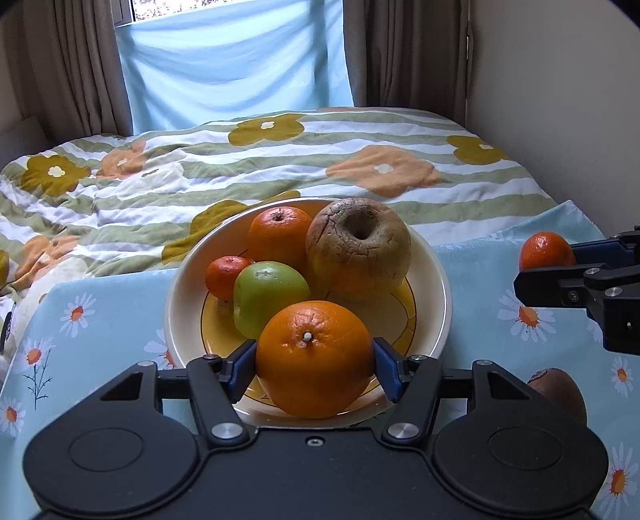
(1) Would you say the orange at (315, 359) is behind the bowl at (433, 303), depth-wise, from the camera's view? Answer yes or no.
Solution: no
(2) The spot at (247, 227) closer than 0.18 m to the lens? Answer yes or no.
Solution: no
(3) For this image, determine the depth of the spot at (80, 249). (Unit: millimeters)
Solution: 610 mm
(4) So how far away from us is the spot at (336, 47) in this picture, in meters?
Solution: 1.085 m
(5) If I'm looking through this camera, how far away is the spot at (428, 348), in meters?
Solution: 0.164 m
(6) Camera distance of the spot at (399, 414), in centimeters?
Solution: 6.8 cm
